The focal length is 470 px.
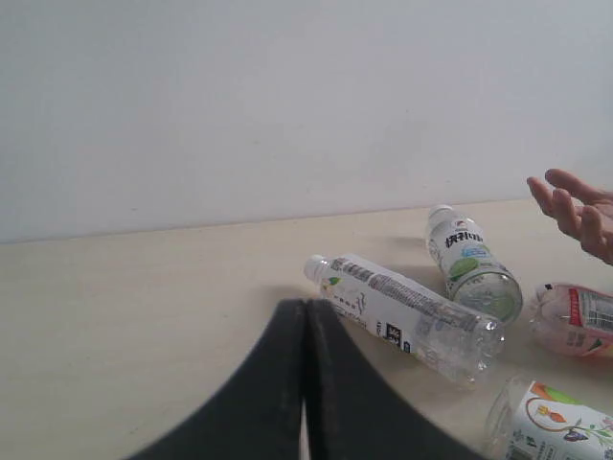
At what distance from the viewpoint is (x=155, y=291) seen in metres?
0.536

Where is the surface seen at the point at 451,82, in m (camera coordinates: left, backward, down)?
(-0.221, -0.714, -0.189)

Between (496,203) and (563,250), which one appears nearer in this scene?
(563,250)

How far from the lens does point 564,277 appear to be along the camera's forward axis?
574 millimetres

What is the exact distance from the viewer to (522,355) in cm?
43.9

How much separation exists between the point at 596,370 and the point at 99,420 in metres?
0.421

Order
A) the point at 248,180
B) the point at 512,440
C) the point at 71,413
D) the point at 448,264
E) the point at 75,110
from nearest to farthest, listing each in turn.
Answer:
the point at 512,440 < the point at 71,413 < the point at 448,264 < the point at 75,110 < the point at 248,180

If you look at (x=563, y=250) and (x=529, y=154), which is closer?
(x=563, y=250)

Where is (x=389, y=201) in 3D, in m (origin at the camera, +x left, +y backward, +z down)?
(-0.138, -0.768, -0.011)

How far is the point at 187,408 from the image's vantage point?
1.198ft

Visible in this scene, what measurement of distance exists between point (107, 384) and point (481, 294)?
13.43 inches

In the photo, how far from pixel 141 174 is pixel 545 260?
0.547 m

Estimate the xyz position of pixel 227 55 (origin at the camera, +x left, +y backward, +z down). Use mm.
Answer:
(99, -606, -197)

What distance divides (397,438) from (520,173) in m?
0.847

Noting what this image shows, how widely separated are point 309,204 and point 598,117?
0.525 meters

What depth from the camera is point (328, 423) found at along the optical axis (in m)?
0.069

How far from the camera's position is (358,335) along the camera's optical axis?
44.5cm

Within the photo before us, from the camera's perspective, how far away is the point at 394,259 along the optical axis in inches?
24.21

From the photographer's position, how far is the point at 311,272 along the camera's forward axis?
0.507 metres

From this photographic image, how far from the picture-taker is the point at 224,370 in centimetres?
41.6

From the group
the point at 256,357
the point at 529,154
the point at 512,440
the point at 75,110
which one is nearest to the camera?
the point at 256,357

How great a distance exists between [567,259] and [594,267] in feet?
0.106

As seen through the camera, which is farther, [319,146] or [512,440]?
[319,146]
